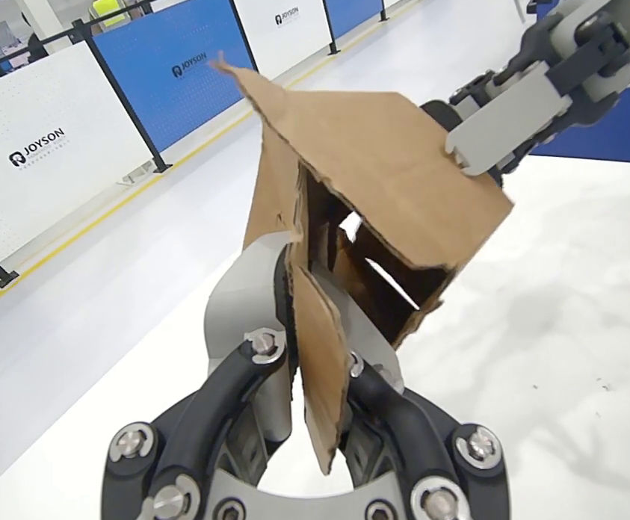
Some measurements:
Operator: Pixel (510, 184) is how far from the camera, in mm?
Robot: 531
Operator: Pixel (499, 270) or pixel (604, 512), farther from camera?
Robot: pixel (499, 270)
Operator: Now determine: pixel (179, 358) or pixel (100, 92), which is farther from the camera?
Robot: pixel (100, 92)
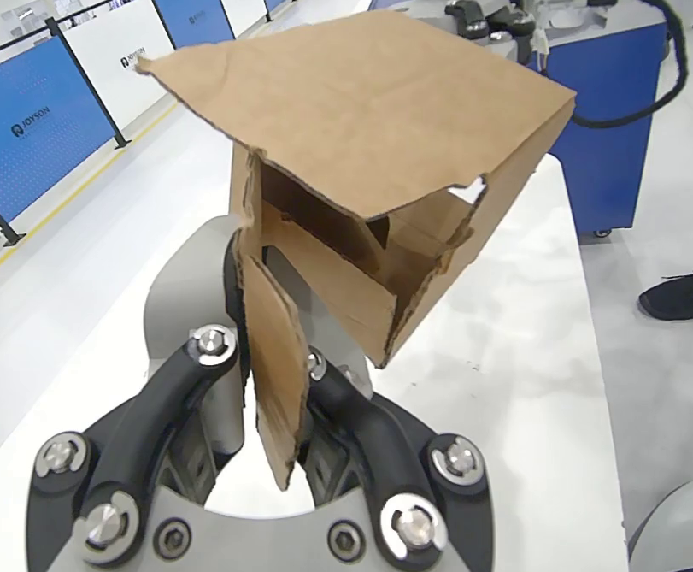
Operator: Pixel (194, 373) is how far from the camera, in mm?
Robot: 82
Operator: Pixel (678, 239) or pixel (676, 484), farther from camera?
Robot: pixel (678, 239)
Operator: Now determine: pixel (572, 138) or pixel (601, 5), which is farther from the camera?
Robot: pixel (572, 138)
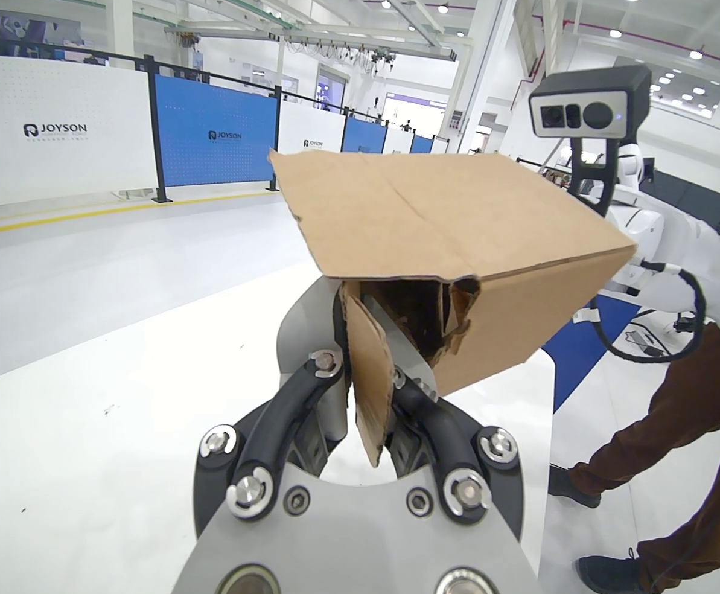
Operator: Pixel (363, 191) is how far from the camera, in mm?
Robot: 106
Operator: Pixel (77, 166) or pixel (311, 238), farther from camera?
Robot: pixel (77, 166)
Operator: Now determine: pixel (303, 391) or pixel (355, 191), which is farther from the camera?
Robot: pixel (355, 191)
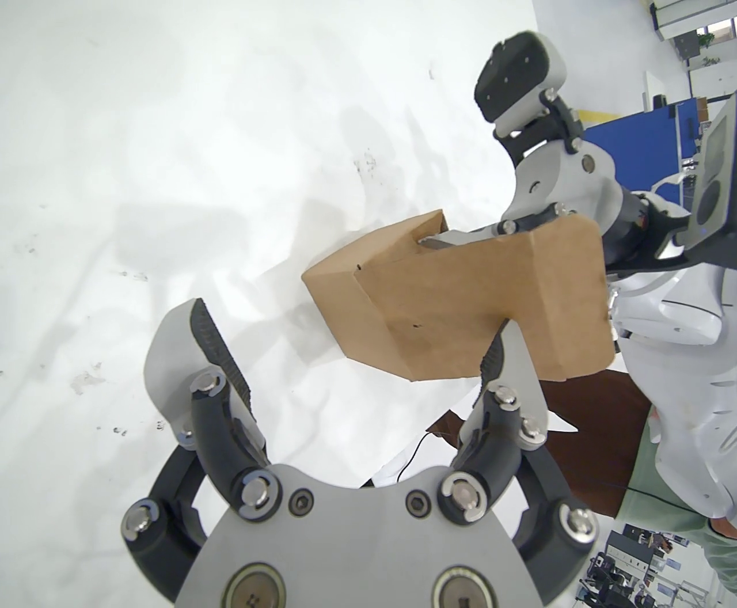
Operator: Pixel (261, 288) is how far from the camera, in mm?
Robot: 197
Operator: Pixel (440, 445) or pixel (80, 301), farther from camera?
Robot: pixel (440, 445)
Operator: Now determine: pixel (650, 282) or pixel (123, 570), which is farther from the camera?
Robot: pixel (650, 282)
